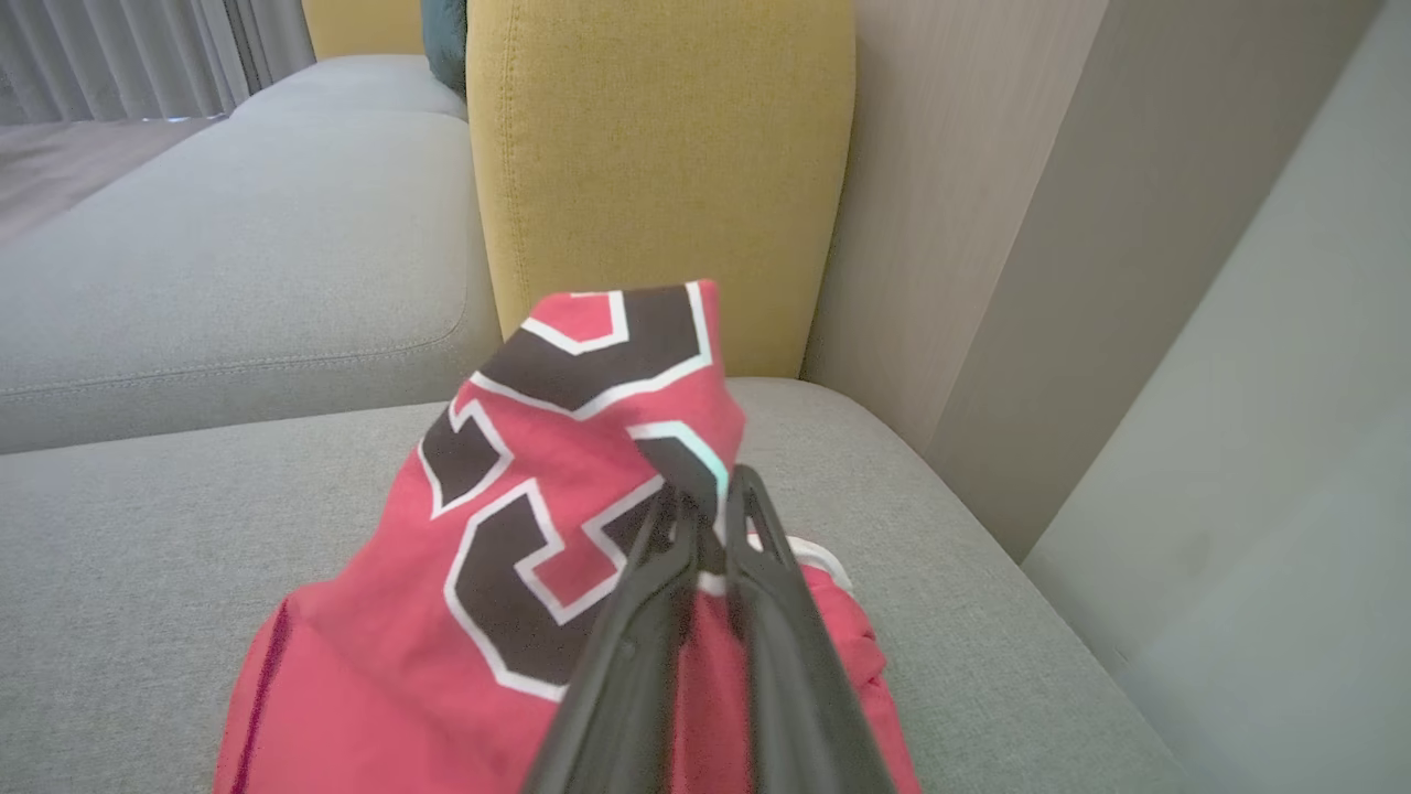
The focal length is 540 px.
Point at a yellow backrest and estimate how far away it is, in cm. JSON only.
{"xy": [664, 108], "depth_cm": 37.8}
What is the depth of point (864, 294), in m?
0.490
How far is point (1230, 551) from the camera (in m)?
0.394
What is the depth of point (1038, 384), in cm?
42.0
